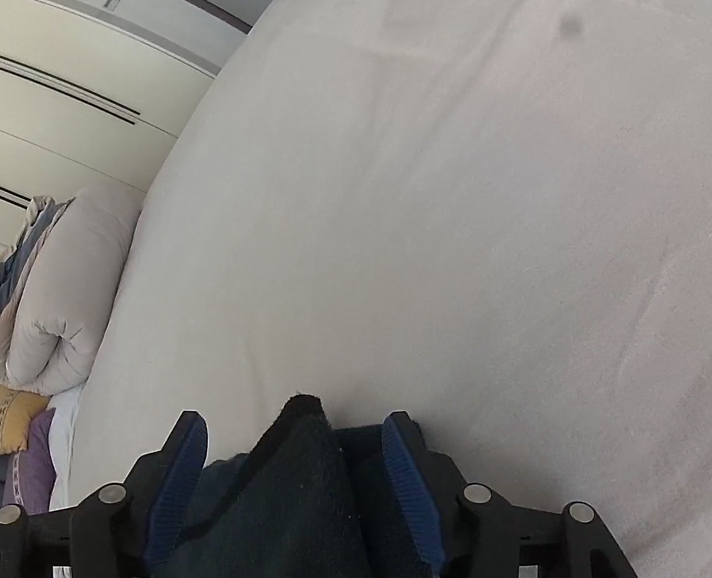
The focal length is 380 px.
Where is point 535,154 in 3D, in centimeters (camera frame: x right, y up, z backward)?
(10.0, 7.4, -18.4)

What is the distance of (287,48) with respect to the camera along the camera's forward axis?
1.993ft

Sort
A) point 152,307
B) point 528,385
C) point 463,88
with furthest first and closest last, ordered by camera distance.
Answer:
point 152,307 → point 463,88 → point 528,385

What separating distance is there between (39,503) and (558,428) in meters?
1.294

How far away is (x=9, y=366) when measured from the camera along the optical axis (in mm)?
832

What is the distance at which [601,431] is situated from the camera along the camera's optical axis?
0.120 m

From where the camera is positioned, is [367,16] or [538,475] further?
[367,16]

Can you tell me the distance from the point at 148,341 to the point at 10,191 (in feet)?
6.480

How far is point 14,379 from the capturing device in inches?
33.94

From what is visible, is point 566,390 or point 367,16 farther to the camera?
point 367,16

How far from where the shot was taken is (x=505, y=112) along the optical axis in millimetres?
207

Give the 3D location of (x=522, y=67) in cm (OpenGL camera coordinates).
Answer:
(11.4, 14.7, -20.5)

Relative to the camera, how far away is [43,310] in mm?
757

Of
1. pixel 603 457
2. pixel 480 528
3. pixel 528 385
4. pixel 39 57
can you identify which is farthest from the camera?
pixel 39 57

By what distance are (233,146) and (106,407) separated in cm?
57.1

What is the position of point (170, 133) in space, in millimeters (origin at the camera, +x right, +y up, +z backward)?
(-959, 869, -1767)

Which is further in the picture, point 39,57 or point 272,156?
point 39,57

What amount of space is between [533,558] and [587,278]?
0.121 m

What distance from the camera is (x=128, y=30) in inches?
52.17

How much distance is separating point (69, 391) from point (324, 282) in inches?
46.47

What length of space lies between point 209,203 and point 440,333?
479 mm

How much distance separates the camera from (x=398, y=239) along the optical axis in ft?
0.792

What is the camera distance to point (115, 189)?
1.164m
